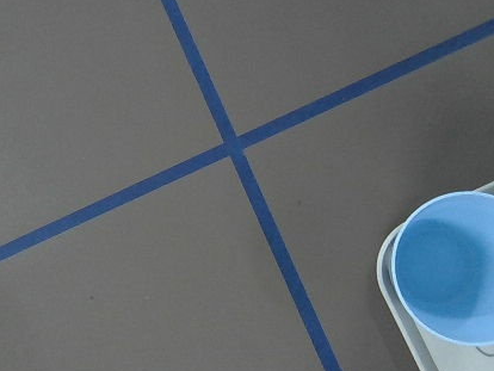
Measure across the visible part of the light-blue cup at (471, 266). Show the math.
Real size ≈ 7.9 cm
Edges: (471, 192), (471, 345)
Size in pixels = 345 - 192 = 153 px
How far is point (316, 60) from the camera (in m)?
0.39
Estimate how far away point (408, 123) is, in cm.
37.5
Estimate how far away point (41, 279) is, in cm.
39.5
